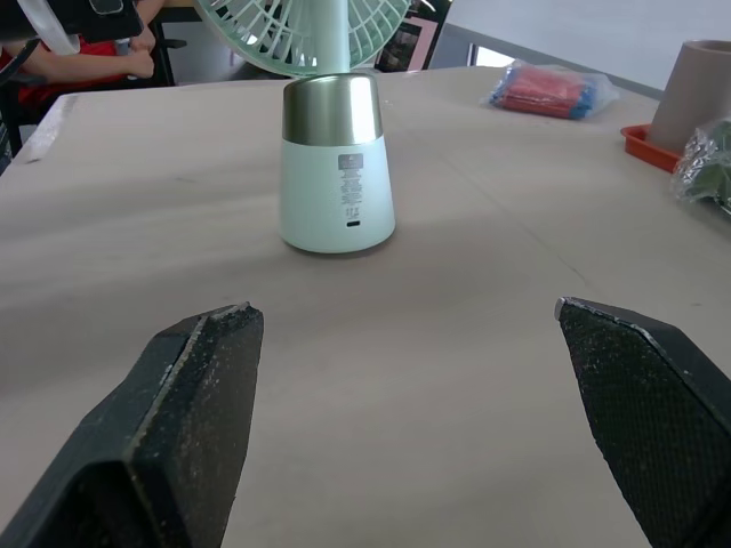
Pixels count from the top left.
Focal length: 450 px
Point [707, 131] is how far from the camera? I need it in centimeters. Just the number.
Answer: 34.3
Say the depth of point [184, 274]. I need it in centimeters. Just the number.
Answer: 27.4
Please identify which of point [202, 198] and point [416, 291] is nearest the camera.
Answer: point [416, 291]
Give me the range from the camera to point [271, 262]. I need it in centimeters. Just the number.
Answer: 28.7
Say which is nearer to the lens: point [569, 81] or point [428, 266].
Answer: point [428, 266]
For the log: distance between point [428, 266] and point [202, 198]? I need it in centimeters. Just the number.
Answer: 19.3
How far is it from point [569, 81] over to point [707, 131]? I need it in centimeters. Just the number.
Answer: 26.8
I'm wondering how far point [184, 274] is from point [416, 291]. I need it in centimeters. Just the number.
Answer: 14.1
